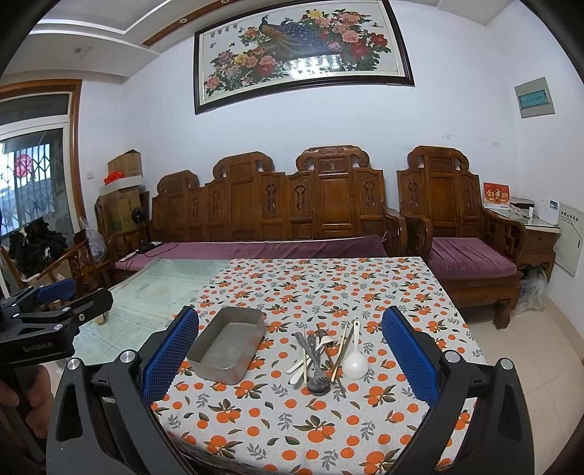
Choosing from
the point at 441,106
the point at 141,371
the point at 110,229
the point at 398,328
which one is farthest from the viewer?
the point at 110,229

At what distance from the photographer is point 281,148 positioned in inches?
62.03

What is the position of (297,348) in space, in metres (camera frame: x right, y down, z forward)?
(0.015, 0.231, 0.476)

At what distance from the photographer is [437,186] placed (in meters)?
1.31

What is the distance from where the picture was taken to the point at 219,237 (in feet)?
5.83

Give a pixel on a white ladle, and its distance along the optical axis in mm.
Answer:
[355,360], 394 mm

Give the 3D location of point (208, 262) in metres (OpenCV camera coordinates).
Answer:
(-0.400, 0.078, 1.041)

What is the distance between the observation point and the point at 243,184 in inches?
66.39

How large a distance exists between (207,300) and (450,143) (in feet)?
5.99

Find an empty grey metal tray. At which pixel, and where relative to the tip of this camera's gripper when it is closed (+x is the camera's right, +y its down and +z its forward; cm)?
(228, 344), offset (-15.3, 20.1, 37.1)

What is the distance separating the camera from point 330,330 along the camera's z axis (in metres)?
0.52

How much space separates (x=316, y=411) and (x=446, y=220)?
1.54 m

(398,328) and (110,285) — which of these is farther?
(110,285)

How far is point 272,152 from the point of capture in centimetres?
160.1

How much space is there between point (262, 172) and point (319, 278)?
113.1cm

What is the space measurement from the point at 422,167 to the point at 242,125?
1413 mm

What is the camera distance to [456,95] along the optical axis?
1.08 meters

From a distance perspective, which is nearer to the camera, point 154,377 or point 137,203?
point 154,377

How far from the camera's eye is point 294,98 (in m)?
1.42
